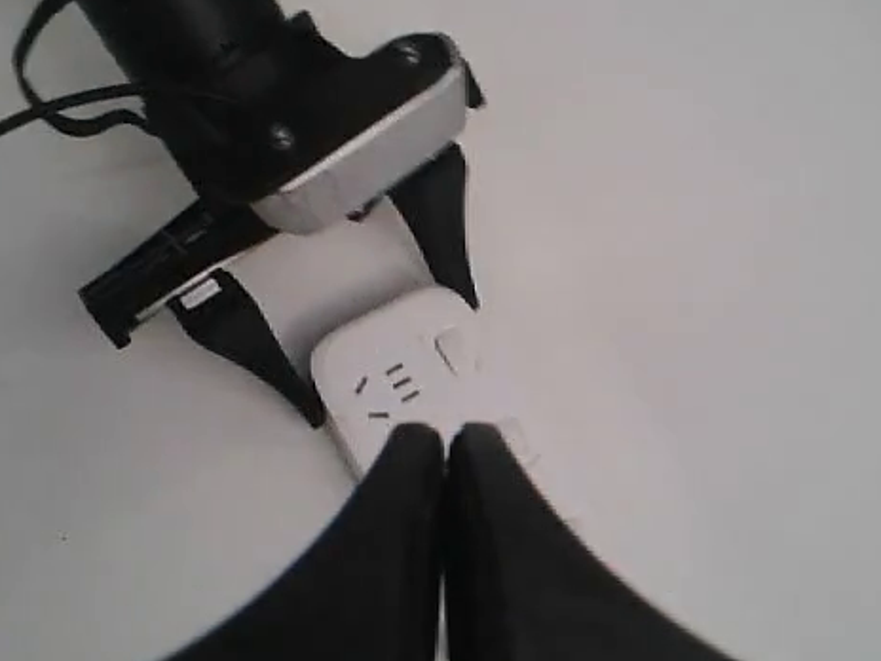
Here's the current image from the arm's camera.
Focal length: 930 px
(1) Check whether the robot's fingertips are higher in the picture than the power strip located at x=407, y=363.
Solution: no
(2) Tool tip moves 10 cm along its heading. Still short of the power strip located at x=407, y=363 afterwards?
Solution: yes
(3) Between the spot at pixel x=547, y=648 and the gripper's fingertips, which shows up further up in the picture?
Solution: the gripper's fingertips
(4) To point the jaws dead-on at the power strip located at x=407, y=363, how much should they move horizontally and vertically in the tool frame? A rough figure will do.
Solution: 1 cm to the left, 8 cm down
